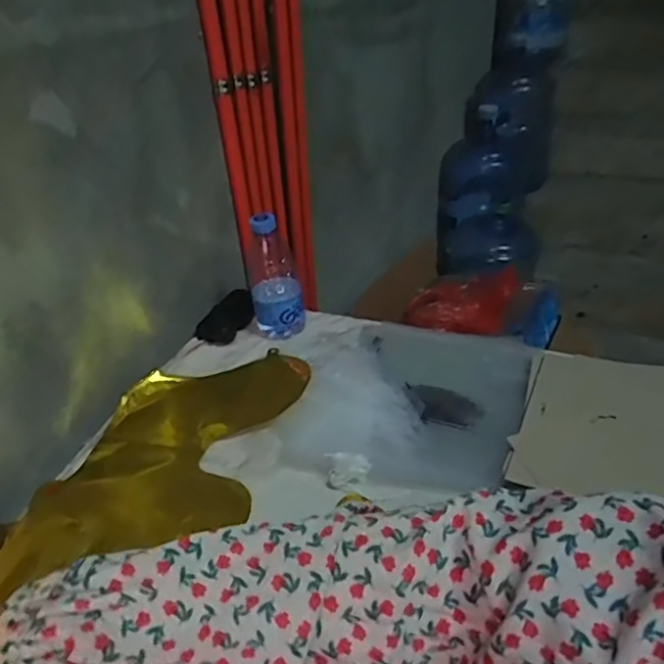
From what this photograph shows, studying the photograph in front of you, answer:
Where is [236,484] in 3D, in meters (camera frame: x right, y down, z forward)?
(-0.093, 0.148, 0.585)

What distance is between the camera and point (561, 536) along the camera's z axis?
256 mm

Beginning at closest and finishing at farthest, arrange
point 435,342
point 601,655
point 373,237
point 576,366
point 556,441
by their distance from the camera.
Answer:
point 601,655 < point 556,441 < point 576,366 < point 435,342 < point 373,237

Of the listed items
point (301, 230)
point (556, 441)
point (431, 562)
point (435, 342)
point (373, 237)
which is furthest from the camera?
point (373, 237)

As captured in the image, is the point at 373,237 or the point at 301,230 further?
the point at 373,237

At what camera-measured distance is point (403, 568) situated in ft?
0.904

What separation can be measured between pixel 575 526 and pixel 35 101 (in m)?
0.547

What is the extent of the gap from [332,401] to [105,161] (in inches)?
13.53

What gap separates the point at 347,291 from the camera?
1.552 metres

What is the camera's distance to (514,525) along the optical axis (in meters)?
0.277

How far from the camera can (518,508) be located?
0.289m

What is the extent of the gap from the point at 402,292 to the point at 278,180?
78.2 centimetres

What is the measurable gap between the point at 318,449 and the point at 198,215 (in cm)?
35.0

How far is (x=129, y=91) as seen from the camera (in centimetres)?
63.9

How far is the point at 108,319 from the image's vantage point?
2.163 ft

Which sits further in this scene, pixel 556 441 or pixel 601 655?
pixel 556 441

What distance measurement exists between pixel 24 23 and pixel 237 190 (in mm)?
354

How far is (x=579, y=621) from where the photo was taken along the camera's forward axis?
242mm

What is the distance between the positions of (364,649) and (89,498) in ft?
1.299

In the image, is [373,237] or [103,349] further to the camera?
[373,237]

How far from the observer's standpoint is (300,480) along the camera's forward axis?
1.911ft

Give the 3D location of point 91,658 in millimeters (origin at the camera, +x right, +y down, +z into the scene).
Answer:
(-103, 141, 259)

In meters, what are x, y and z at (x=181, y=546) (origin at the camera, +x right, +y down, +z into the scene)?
(-0.073, 0.104, 0.293)
